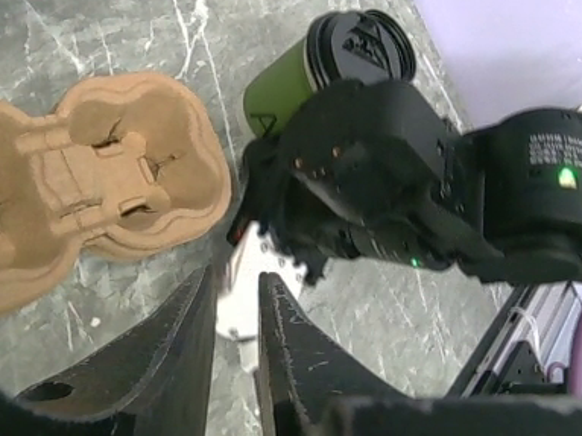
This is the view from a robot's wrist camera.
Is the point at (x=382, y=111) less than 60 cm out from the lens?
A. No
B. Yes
B.
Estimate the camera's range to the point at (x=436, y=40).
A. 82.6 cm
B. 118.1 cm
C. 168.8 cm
A.
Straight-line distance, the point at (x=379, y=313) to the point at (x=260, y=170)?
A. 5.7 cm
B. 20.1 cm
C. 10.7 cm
B.
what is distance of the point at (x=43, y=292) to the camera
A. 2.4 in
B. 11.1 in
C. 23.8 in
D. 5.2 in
B.
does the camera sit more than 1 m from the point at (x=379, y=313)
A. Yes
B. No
B.
